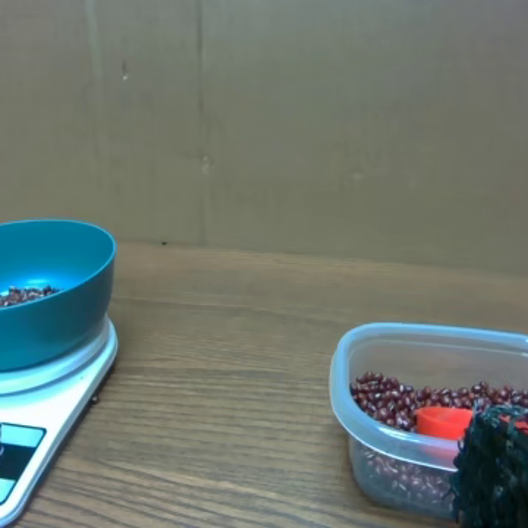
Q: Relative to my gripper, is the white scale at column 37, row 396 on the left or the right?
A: The answer is left.
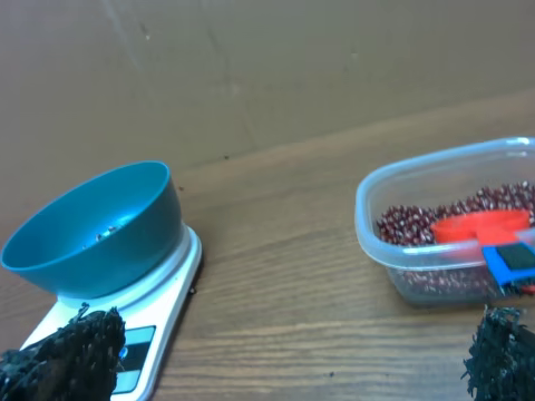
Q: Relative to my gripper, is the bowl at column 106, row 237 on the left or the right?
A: The answer is left.
